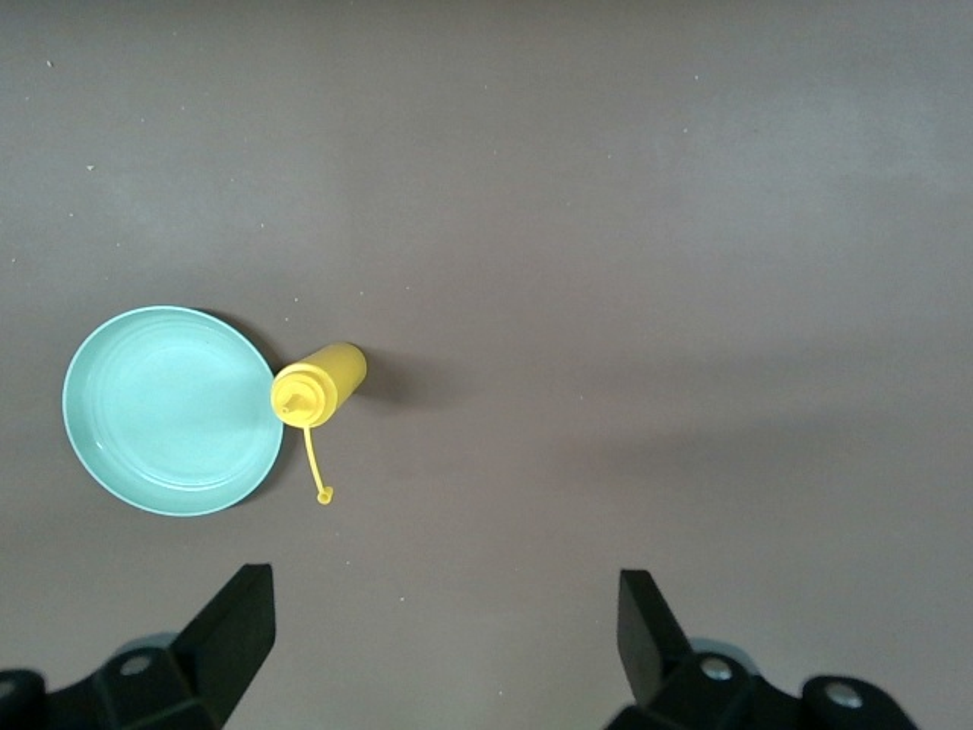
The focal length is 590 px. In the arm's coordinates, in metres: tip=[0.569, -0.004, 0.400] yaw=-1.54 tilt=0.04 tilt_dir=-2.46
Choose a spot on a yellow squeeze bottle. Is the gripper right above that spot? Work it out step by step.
Yellow squeeze bottle: pixel (316, 387)
Spot straight below the gripper: (465, 369)
Error right in the picture ≈ -0.103 m
Error up in the picture ≈ 0.010 m (measured in the arm's xy plane; from this camera angle, the point appears below the landing spot)
Picture right, in the arm's axes = (cos(yaw), sin(yaw)) = (cos(-1.54), sin(-1.54)) = (0.031, -1.000)
Picture up, in the arm's axes = (-sin(yaw), cos(yaw)) = (1.000, 0.031)
Move = error right × picture right + error up × picture up = -0.103 × (0.031, -1.000) + 0.010 × (1.000, 0.031) = (0.007, 0.103) m
Target = tip + move = (0.569, -0.004) + (0.007, 0.103) = (0.576, 0.099) m
Distance to move = √(0.007² + 0.103²) = 0.103 m
Lined up (within 0.02 m)? 0.103 ≥ 0.02, so no
